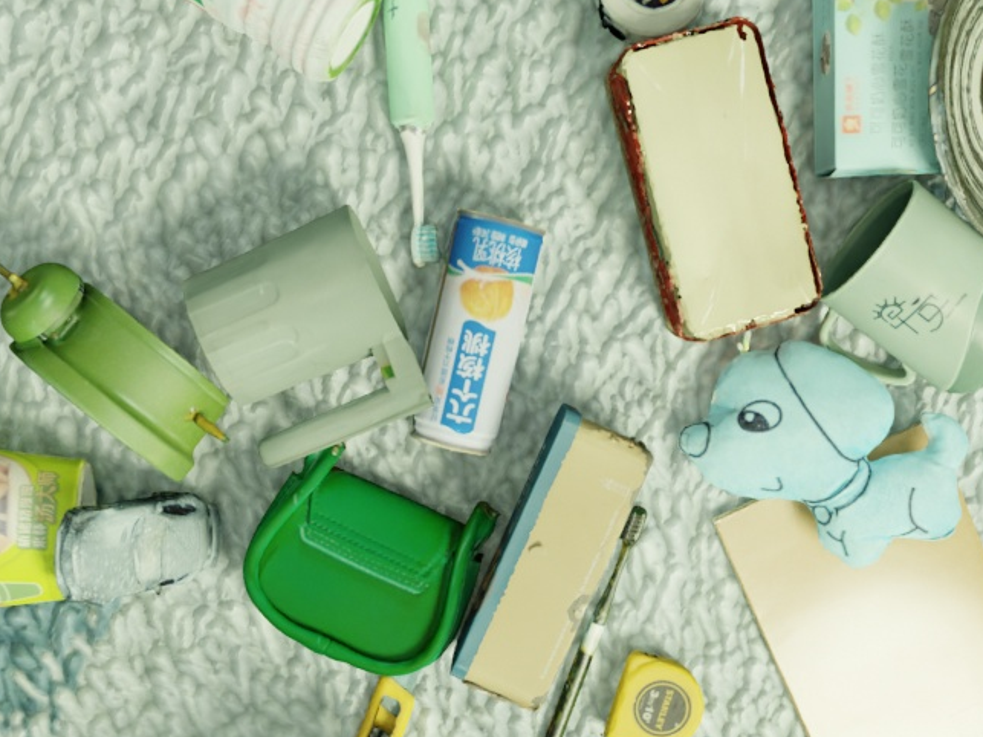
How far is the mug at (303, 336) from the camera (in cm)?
78.9
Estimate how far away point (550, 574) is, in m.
0.79
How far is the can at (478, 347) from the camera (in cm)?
81.4
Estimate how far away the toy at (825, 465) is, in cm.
83.3
